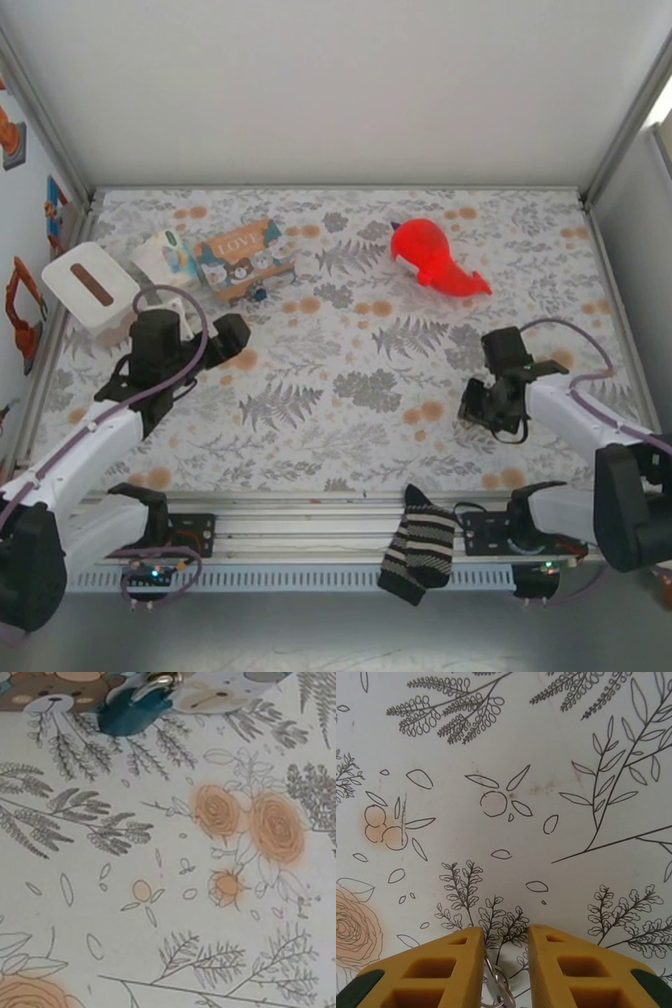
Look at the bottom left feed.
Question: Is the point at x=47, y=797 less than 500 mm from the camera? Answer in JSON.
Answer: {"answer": true}

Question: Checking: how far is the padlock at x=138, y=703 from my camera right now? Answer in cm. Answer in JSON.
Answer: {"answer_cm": 24.4}

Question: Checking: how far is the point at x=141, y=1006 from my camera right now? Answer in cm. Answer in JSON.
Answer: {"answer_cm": 22.9}

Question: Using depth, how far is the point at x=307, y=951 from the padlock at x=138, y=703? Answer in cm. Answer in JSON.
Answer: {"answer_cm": 15.1}

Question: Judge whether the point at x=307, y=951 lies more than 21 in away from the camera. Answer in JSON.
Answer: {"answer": false}

